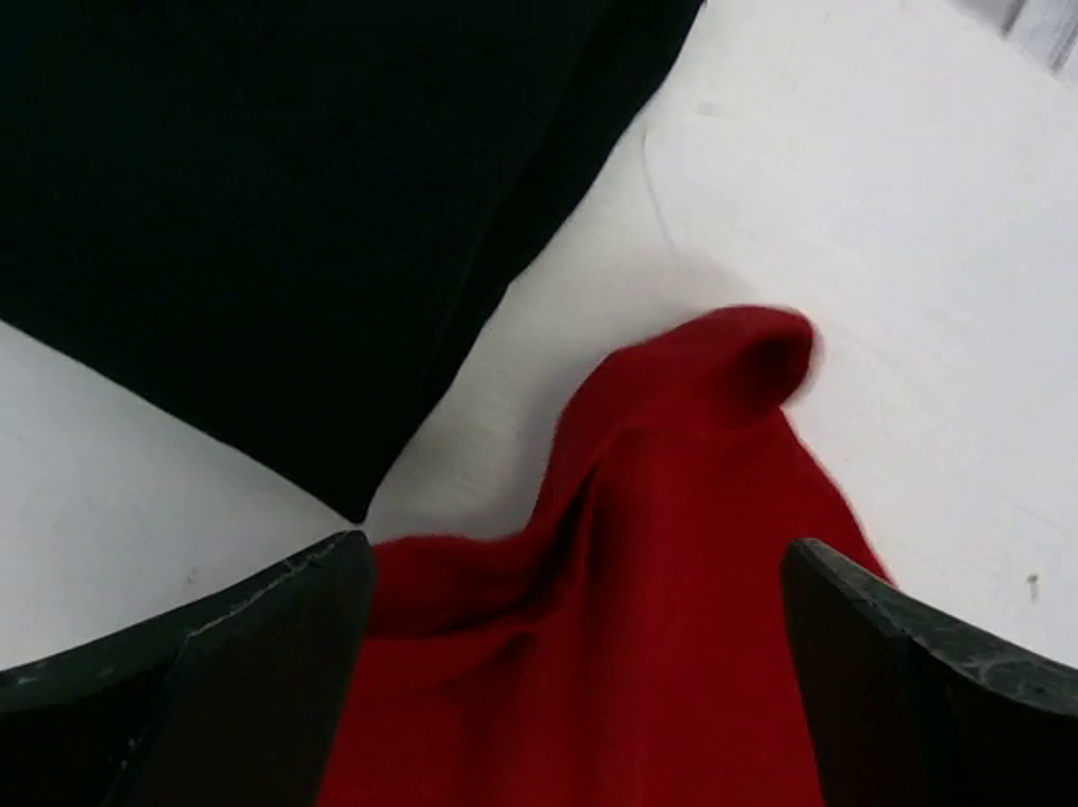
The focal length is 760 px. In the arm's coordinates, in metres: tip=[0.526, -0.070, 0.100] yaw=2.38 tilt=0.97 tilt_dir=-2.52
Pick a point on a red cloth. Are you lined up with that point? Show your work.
Red cloth: pixel (569, 744)
Where the gripper would land if it went straight down: (522, 540)
Error right in the image ≈ 0.016 m
Error up in the image ≈ -0.060 m
Image right, in the arm's axes = (cos(yaw), sin(yaw)) = (cos(2.38), sin(2.38)) = (-0.724, 0.690)
Image up, in the arm's axes = (-sin(yaw), cos(yaw)) = (-0.690, -0.724)
Move = error right · image right + error up · image up = 0.016 · (-0.724, 0.690) + (-0.060) · (-0.690, -0.724) = (0.030, 0.054) m
Target = tip + move = (0.526, -0.070) + (0.030, 0.054) = (0.556, -0.016) m
Length of the move = √(0.030² + 0.054²) = 0.062 m
Lined up (within 0.02 m)? 0.062 ≥ 0.02, so no
